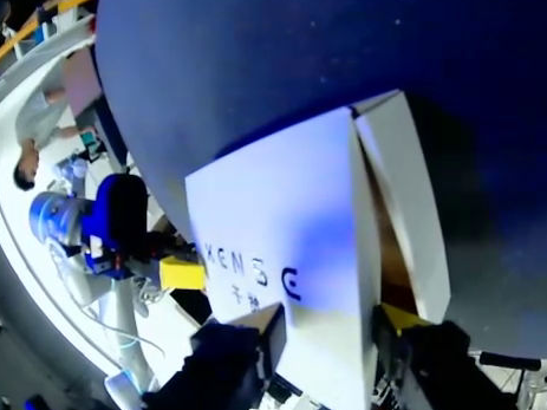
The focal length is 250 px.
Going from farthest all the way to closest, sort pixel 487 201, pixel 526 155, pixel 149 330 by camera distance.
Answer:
pixel 149 330, pixel 487 201, pixel 526 155

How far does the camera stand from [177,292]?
1.80 metres

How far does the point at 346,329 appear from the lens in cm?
9.2

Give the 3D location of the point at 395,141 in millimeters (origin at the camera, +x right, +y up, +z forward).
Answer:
(43, 24, 79)

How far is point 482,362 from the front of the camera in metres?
0.49

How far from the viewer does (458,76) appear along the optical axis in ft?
0.21

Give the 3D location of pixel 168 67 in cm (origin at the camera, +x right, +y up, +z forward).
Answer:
(-11.9, 14.2, 21.7)

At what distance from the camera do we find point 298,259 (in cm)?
10.7

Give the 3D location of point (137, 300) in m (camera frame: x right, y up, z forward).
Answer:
(-0.948, -0.613, 1.400)

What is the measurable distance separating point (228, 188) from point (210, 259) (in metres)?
0.08

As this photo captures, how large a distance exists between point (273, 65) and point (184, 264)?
16.9 cm

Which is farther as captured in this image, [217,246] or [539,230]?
[217,246]

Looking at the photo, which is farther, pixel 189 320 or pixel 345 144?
pixel 189 320

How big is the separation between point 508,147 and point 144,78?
15.05 inches

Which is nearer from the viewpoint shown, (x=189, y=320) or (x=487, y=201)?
(x=487, y=201)

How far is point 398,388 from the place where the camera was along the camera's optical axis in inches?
2.56

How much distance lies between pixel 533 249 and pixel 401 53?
0.12 metres

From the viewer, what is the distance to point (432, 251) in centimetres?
9.9

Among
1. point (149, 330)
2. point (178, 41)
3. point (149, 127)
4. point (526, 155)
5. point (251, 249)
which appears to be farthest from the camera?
point (149, 330)

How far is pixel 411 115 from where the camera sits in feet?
0.30

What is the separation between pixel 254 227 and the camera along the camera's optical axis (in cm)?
13.2

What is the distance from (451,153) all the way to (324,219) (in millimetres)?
64

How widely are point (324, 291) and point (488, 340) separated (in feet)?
0.56
